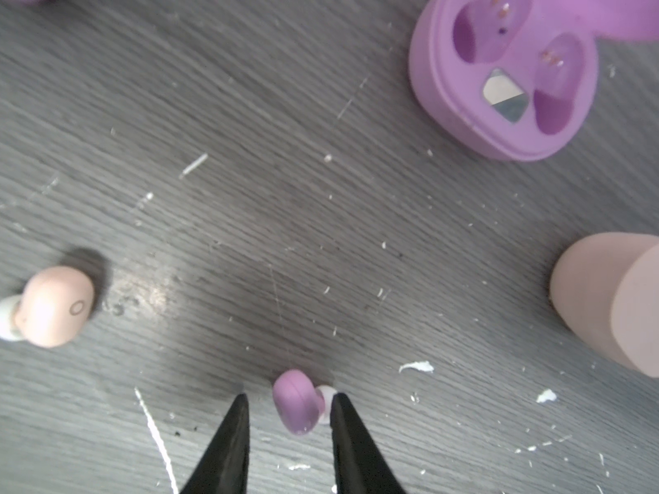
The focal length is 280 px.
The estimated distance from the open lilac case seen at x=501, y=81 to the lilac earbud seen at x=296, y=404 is 11.2 centimetres.
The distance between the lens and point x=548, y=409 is 15.2 centimetres.
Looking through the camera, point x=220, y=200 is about 8.5 centimetres away.
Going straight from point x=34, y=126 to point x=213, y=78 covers 5.1 centimetres.
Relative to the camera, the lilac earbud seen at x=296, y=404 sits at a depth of 9.5 centimetres.
